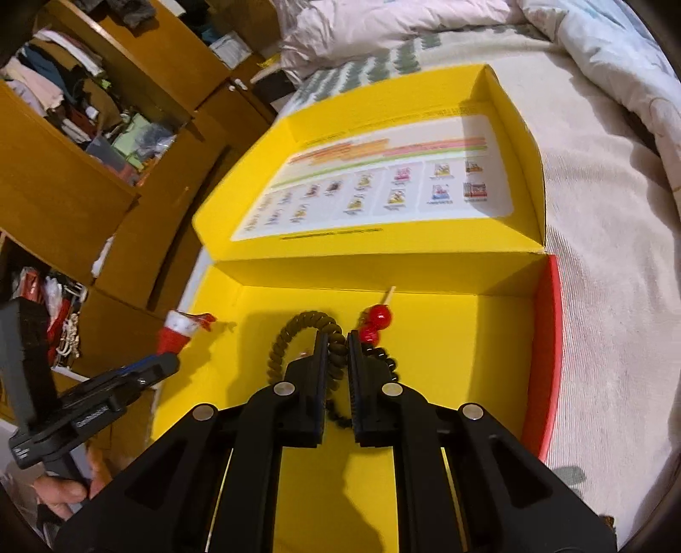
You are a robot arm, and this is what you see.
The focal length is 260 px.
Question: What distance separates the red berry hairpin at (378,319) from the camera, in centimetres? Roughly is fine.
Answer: I'd estimate 19cm.

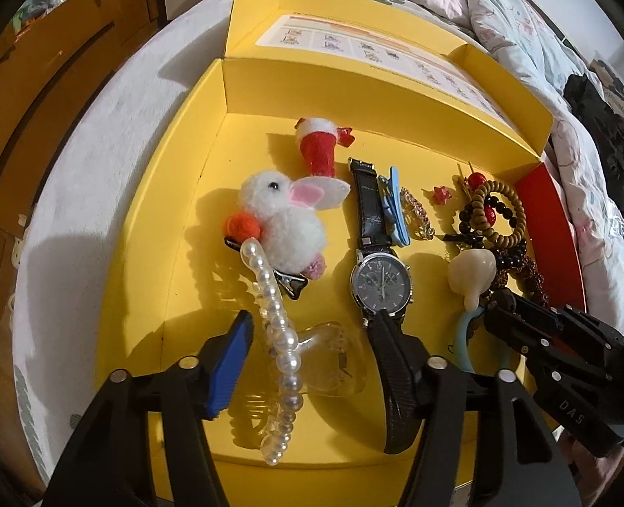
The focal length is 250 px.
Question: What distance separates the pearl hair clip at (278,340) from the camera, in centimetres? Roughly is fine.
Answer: I'd estimate 9cm.

